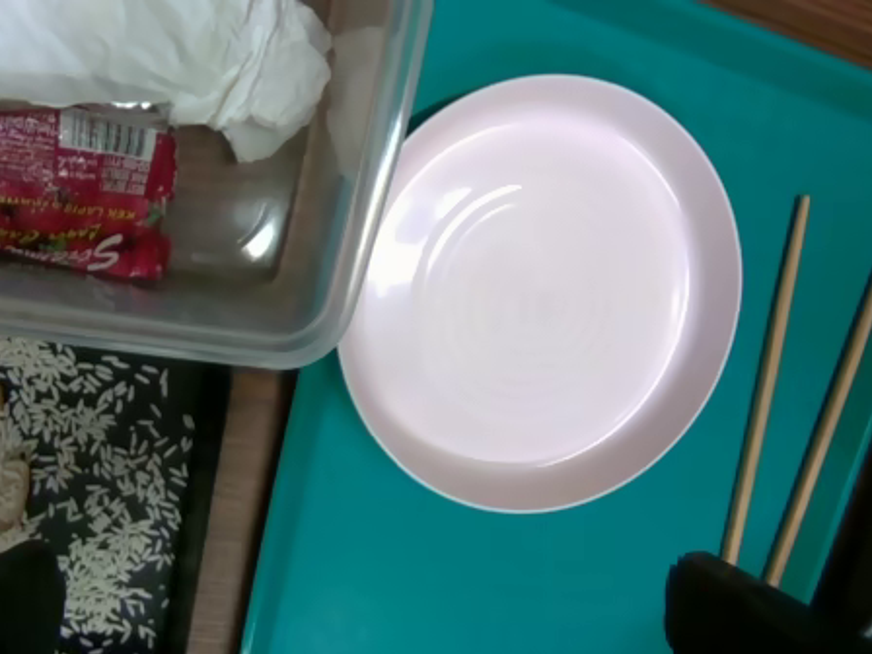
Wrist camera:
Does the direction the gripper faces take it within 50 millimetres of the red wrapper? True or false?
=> false
